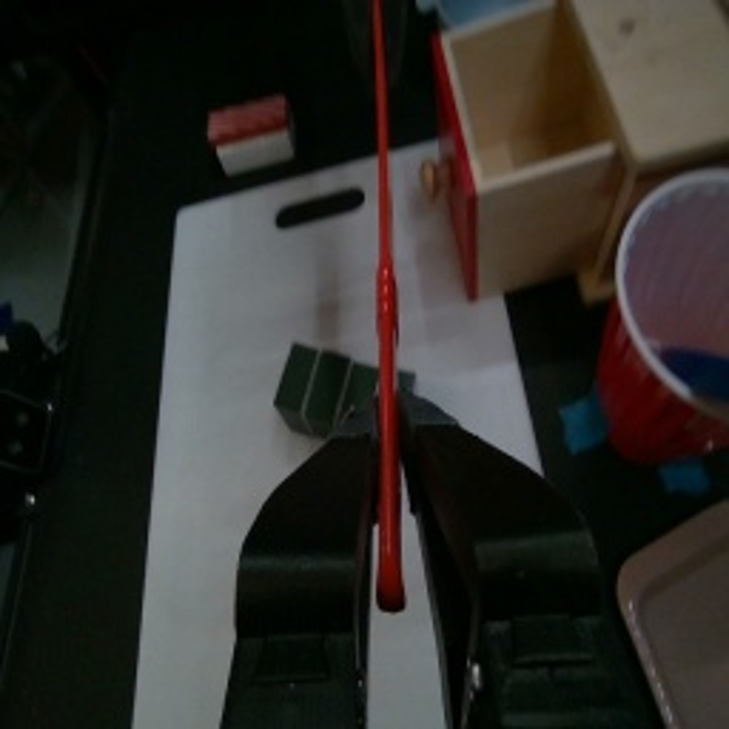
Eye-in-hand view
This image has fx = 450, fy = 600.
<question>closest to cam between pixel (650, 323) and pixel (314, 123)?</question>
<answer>From the camera's viewpoint, the closer of pixel (650, 323) and pixel (314, 123) is pixel (650, 323).</answer>
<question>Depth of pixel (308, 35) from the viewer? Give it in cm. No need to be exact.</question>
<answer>Relative to the camera, pixel (308, 35) sits at a depth of 42 cm.</answer>
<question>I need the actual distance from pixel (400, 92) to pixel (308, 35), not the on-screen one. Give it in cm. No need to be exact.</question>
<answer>The distance of pixel (400, 92) from pixel (308, 35) is about 11 cm.</answer>
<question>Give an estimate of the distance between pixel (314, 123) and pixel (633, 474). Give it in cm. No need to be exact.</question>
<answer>The direct distance between pixel (314, 123) and pixel (633, 474) works out to 31 cm.</answer>
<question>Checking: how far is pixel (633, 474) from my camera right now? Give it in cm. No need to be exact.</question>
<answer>Measured from the camera, pixel (633, 474) is 25 cm away.</answer>
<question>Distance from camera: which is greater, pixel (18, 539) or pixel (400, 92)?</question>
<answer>Of the two, pixel (18, 539) and pixel (400, 92), the farther is pixel (400, 92).</answer>
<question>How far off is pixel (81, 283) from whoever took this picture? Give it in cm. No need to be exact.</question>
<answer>The camera is separated from pixel (81, 283) by 36 cm.</answer>
